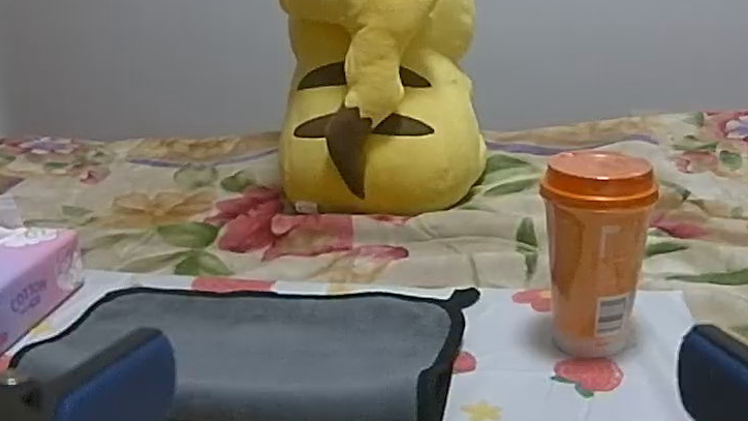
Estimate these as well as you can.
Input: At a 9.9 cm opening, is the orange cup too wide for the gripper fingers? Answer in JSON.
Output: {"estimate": false}
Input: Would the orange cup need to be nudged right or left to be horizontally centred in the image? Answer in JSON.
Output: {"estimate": "left"}
